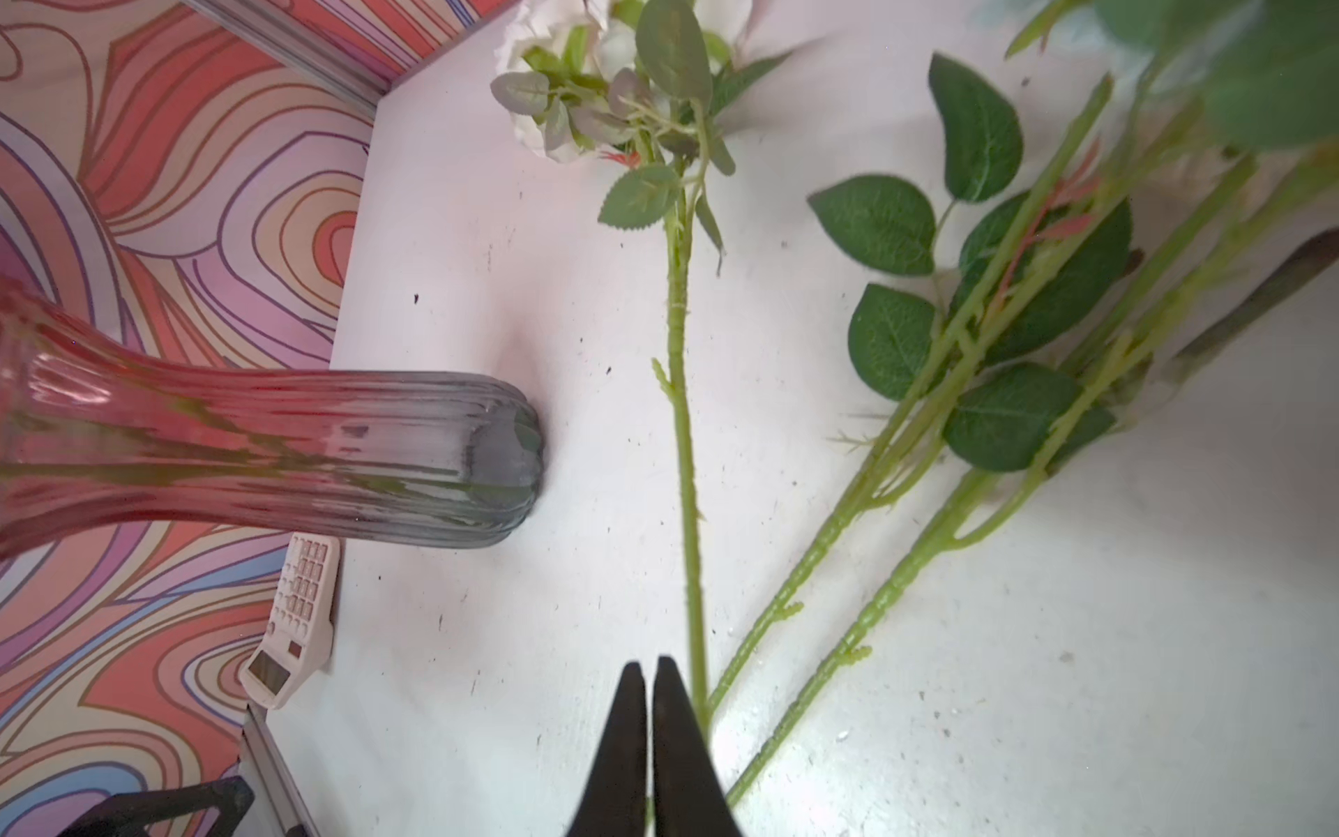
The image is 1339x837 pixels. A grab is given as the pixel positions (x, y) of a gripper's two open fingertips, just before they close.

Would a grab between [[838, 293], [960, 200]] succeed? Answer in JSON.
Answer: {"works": true}

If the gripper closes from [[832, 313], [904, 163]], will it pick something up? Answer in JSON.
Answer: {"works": true}

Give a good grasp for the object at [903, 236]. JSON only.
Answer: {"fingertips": [[834, 287], [958, 199]]}

